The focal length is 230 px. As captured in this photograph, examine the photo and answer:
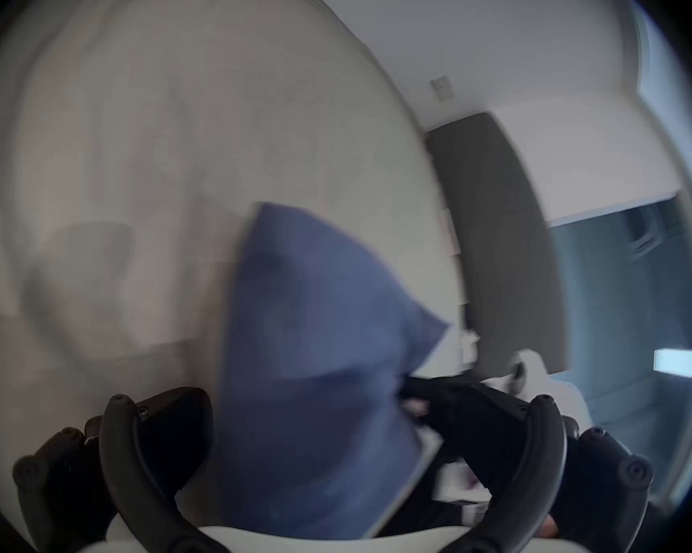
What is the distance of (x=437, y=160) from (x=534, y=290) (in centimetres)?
89.0

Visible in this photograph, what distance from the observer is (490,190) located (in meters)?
0.964

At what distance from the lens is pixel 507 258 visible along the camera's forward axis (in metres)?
0.875

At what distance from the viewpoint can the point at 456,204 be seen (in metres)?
1.066

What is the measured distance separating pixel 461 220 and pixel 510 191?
315 millimetres

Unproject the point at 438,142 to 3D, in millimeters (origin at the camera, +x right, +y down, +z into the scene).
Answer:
(578, -827, 1185)

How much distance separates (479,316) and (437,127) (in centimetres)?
118.0

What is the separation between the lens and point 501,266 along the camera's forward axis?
35.00 inches

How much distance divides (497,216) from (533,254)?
25.4 cm

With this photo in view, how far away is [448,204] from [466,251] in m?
0.275

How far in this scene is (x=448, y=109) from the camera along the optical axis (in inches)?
42.94

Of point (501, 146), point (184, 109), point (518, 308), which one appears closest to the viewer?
point (184, 109)

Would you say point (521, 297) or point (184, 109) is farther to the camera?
point (521, 297)

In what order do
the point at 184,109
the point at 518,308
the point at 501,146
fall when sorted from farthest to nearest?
the point at 501,146 > the point at 518,308 > the point at 184,109

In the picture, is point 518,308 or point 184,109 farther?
point 518,308

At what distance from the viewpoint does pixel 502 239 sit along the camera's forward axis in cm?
90.3

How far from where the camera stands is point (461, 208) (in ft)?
3.450

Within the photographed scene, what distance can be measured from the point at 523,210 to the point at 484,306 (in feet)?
1.656

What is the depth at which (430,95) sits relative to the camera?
1010mm

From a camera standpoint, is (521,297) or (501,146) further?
(501,146)

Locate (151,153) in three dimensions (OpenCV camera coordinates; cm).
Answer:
(-8.7, -5.7, 6.7)

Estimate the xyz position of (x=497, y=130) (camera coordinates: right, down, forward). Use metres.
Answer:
(0.887, -0.847, 0.958)

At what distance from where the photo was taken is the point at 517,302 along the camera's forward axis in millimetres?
819
